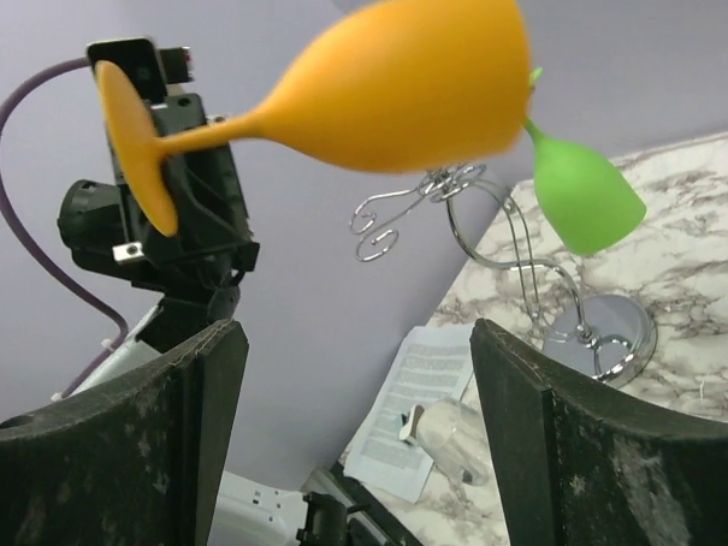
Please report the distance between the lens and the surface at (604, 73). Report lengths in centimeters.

72.0 cm

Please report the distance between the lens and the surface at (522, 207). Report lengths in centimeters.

96.9 cm

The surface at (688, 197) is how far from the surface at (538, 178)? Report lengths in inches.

13.8 in

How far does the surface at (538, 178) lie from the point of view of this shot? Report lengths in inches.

17.7 in

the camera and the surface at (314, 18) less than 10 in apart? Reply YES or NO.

NO

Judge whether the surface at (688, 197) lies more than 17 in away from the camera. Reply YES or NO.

YES

